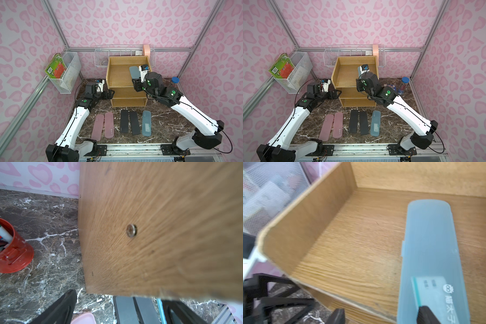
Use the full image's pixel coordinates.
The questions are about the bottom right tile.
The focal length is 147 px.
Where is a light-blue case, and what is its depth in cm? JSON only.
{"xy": [429, 249], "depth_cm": 20.9}
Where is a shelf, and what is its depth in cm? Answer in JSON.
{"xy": [329, 249], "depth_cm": 26.5}
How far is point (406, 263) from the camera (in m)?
0.202
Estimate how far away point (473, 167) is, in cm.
25.4
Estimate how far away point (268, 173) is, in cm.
50.6
